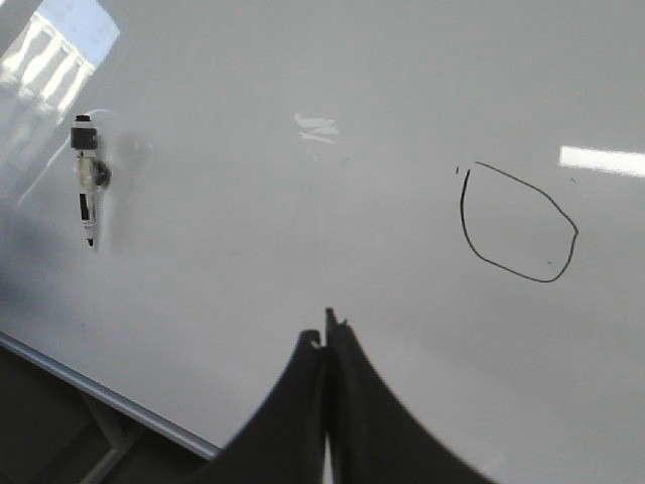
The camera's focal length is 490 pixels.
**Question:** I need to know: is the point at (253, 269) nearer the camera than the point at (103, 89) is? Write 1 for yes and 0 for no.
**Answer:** 1

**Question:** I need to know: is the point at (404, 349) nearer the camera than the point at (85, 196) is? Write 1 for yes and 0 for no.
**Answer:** 1

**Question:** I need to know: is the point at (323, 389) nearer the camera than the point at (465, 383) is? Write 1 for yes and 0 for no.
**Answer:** 1

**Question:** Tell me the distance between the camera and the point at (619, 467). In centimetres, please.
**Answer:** About 32.6cm

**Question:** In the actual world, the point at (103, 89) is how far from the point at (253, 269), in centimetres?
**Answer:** About 26.0cm

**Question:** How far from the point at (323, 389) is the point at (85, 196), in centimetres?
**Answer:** About 50.6cm

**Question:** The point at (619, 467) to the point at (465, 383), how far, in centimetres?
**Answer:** About 10.7cm

